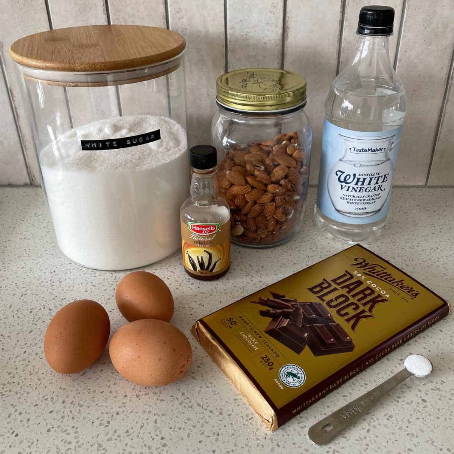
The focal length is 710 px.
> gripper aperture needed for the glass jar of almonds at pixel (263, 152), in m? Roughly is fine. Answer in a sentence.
The span of the glass jar of almonds at pixel (263, 152) from edge to edge is 0.09 m.
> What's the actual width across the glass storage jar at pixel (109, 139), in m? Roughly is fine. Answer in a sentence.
Width-wise, the glass storage jar at pixel (109, 139) comes in at 0.14 m.
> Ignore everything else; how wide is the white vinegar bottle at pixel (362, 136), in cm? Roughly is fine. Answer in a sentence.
Width-wise, the white vinegar bottle at pixel (362, 136) comes in at 7 cm.
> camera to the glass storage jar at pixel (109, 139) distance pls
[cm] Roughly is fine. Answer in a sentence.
The camera sees the glass storage jar at pixel (109, 139) at a depth of 60 cm.
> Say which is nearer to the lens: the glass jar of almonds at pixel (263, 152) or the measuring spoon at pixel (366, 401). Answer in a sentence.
The glass jar of almonds at pixel (263, 152) and the measuring spoon at pixel (366, 401) differ in depth, and the closer of them is the measuring spoon.
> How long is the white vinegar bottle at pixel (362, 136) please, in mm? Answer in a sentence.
Judging from the image, the white vinegar bottle at pixel (362, 136) is about 227 mm long.
